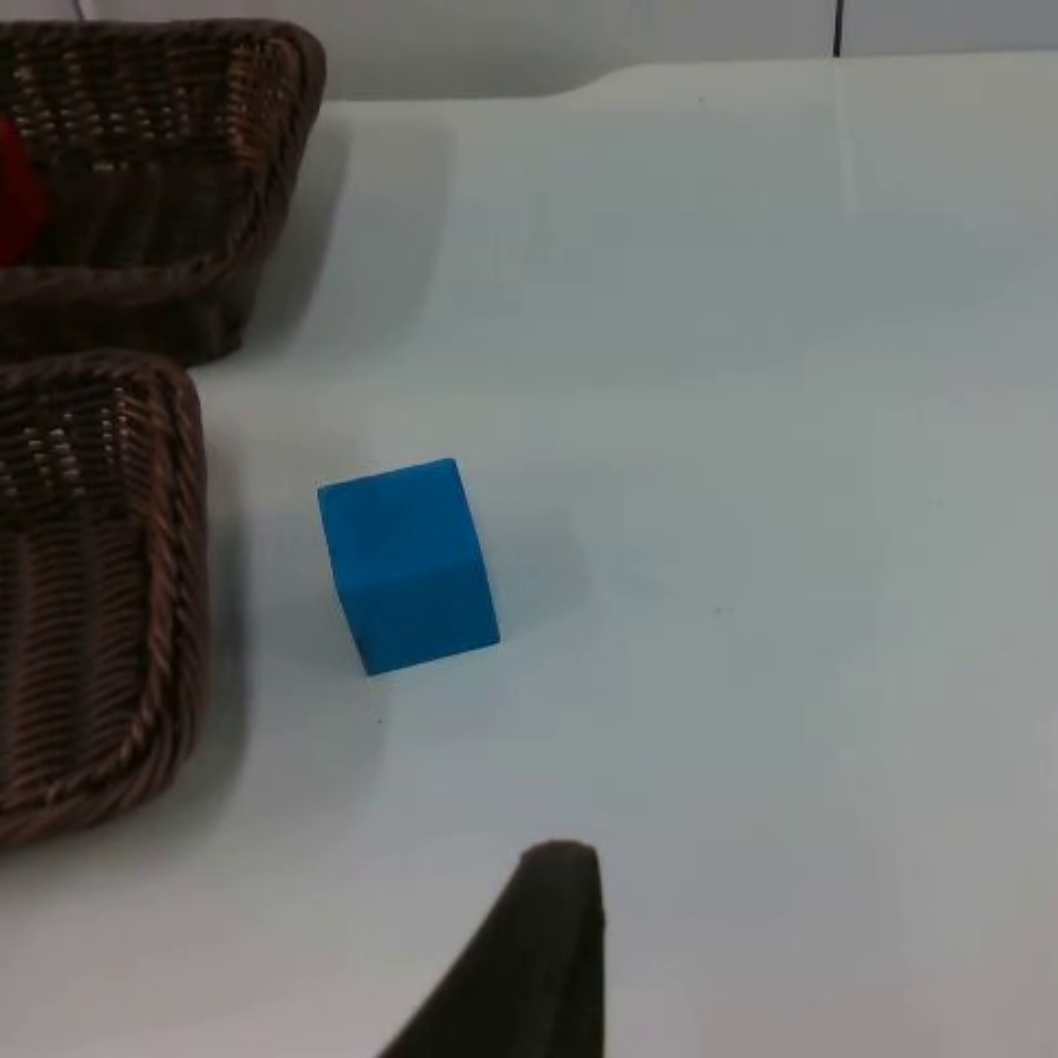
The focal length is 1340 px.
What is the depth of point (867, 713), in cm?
45.6
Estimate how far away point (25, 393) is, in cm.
48.1
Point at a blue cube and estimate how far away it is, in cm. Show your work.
Location: (402, 538)
Endpoints: (384, 474), (430, 657)
Size in pixels = √((430 - 384)² + (657 - 474)²) = 189 px
Physical size ≈ 6.6 cm
Depth = focal length · physical size / size in pixels = 1340 · 6.6 / 189 = 46.8 cm
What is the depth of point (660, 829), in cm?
42.9
